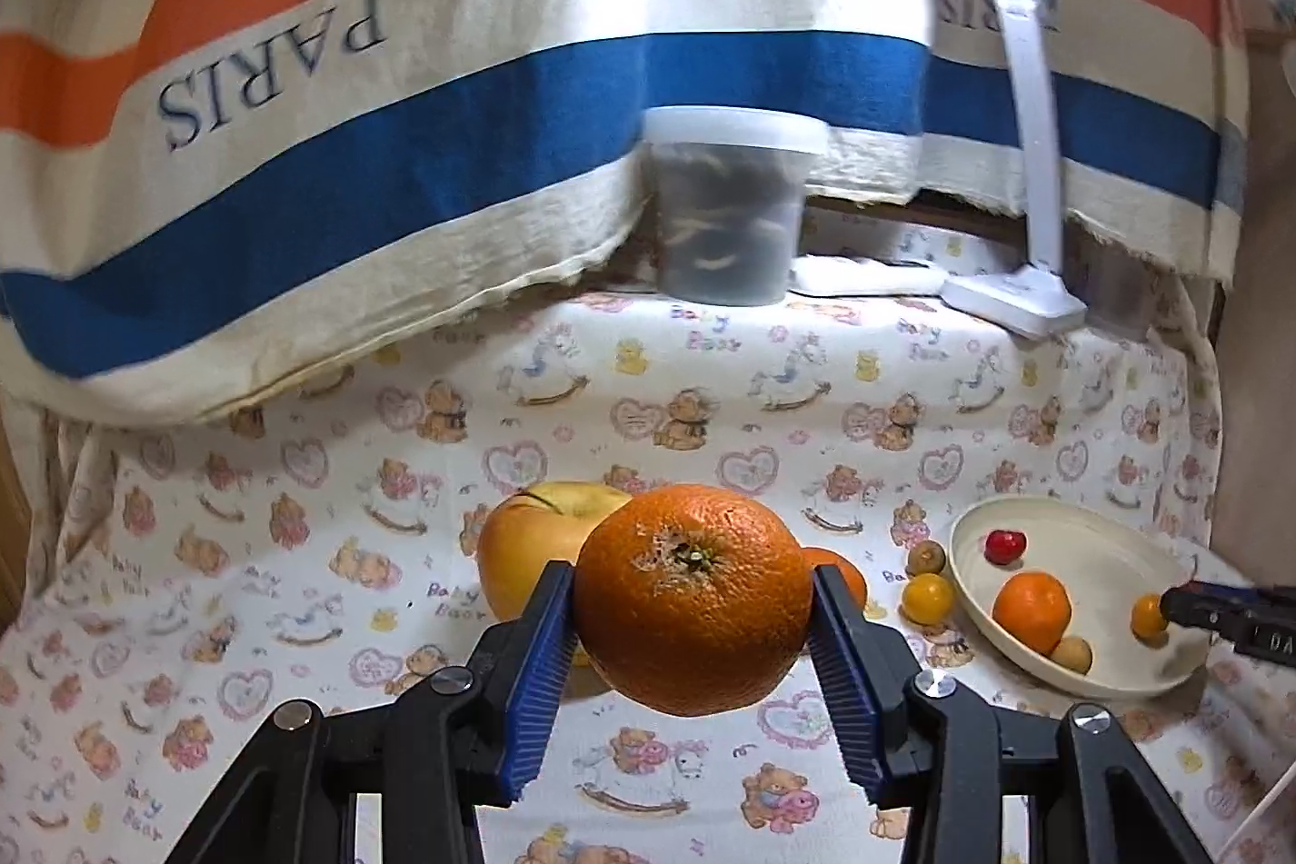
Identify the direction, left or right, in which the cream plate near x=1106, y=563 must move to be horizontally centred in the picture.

left

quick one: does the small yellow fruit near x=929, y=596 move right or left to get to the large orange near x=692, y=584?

left

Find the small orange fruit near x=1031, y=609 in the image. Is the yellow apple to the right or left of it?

left

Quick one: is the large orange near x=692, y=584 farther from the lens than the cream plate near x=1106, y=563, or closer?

closer

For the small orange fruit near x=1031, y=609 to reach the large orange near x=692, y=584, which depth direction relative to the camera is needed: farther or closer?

closer

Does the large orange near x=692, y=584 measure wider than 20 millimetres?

Yes.

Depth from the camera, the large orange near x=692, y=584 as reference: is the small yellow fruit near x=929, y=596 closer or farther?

farther

